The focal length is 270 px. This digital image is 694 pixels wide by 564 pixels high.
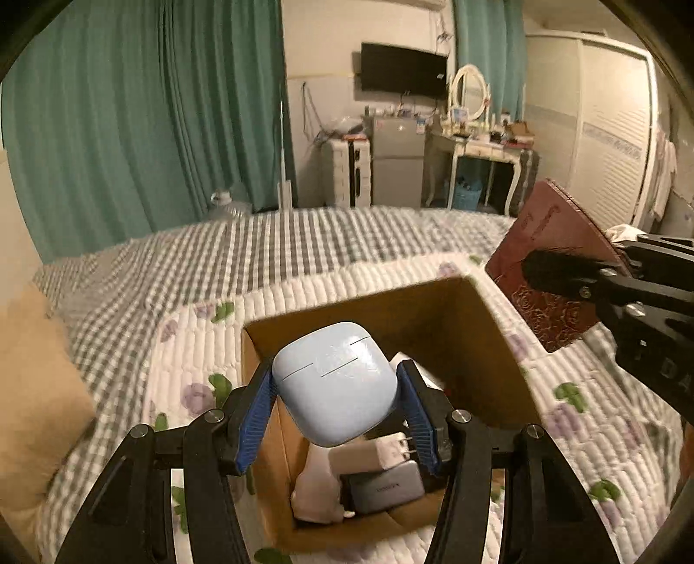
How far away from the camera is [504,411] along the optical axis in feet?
0.64

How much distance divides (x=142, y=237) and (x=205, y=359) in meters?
0.41

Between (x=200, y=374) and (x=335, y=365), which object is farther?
(x=200, y=374)

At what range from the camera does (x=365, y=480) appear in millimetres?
187

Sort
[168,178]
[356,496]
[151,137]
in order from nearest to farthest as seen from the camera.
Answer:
[356,496] → [151,137] → [168,178]

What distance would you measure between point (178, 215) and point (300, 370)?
2025 millimetres

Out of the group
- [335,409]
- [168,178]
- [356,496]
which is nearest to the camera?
[335,409]

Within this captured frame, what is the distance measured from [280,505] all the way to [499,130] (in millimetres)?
2628

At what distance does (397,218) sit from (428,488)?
17.84 inches

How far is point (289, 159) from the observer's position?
1894mm

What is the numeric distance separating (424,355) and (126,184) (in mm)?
1529

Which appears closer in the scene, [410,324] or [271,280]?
[410,324]

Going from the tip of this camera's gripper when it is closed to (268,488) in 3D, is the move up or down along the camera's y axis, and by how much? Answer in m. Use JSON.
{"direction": "down", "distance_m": 0.100}

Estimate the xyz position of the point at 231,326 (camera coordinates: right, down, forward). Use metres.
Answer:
(-0.141, 0.040, 0.338)

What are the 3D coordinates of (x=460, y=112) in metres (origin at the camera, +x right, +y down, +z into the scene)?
(1.022, -1.519, 1.632)

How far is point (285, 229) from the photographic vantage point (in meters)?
0.48

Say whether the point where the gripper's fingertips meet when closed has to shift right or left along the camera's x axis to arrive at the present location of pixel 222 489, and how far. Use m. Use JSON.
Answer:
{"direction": "left", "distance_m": 0.026}

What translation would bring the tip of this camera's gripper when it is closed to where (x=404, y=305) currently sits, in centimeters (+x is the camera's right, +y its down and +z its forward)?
(6.6, -2.7, 12.3)

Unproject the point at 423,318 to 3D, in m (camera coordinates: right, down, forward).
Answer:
(0.094, 0.024, 0.280)

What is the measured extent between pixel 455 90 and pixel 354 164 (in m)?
1.20

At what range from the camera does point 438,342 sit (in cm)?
30.9

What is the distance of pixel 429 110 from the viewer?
67.42 inches

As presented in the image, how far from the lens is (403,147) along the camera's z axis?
1.61 meters

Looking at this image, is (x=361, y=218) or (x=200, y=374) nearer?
(x=200, y=374)

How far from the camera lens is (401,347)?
1.010 ft

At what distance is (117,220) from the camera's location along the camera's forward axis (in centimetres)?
92.6

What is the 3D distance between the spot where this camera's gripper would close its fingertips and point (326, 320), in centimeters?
10.9
